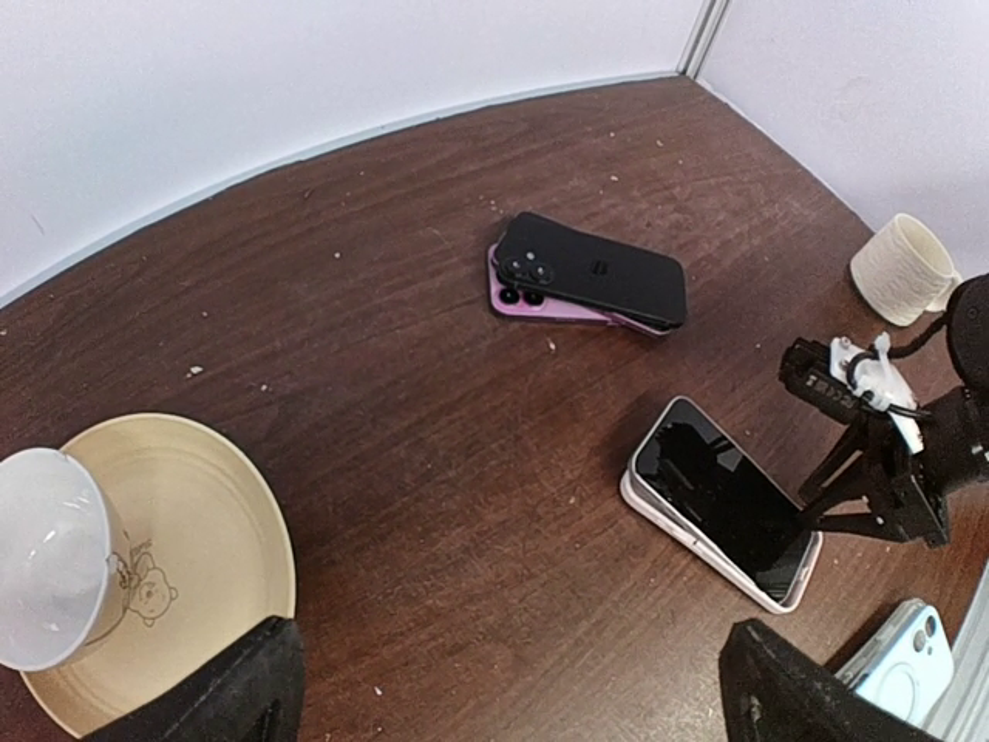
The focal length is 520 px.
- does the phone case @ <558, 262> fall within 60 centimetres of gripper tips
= yes
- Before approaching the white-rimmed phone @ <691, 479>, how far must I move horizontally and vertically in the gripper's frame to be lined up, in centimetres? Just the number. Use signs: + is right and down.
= 11.2, 9.4
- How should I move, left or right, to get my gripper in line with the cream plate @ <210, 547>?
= left
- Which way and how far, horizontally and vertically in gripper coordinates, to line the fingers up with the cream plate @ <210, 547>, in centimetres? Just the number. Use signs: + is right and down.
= -17.3, 10.2
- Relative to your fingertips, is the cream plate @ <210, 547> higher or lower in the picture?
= higher
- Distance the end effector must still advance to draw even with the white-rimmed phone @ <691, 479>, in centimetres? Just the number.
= 19.6
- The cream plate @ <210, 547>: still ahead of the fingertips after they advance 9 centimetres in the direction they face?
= yes
